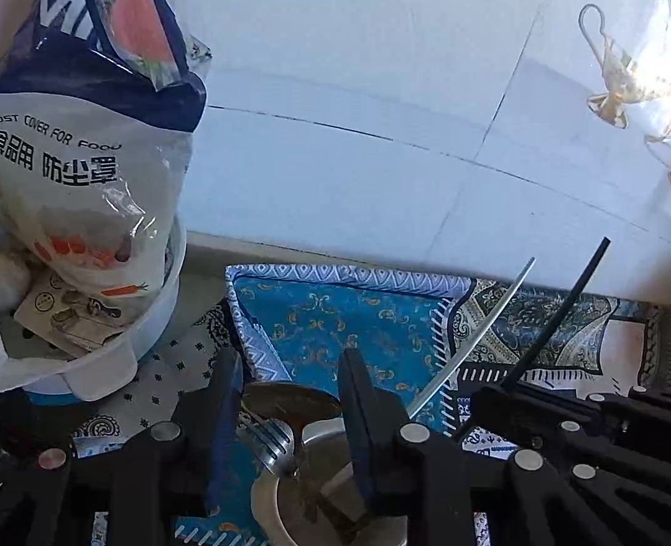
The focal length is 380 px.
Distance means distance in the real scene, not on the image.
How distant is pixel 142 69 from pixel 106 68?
1.9cm

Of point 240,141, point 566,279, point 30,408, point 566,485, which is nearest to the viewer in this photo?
point 566,485

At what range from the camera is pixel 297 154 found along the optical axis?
27.4cm

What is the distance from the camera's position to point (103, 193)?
6.35 inches

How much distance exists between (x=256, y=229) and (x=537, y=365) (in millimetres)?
335

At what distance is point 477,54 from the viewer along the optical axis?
0.21m

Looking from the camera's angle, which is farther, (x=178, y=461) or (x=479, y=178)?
(x=479, y=178)

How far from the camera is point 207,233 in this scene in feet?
1.08

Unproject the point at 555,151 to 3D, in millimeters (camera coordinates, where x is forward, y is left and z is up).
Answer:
(261, -181, 95)

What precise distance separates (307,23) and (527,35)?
148 mm

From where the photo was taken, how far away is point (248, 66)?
0.22 meters

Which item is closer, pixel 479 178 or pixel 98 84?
pixel 98 84

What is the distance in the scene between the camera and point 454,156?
10.75 inches

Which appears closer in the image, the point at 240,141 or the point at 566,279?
the point at 240,141

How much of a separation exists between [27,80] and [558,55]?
0.32 meters

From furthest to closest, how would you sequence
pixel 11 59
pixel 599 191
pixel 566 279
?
pixel 566 279, pixel 599 191, pixel 11 59

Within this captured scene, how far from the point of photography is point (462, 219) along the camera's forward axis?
318 millimetres

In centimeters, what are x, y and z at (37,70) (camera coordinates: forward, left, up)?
(11.0, 12.7, 8.9)

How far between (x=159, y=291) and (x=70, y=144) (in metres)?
0.11

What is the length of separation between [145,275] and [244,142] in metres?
0.12

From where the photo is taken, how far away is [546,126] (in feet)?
0.81

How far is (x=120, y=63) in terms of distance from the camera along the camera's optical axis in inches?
4.38

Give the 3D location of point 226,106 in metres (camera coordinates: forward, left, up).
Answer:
(0.242, 0.075, 0.117)
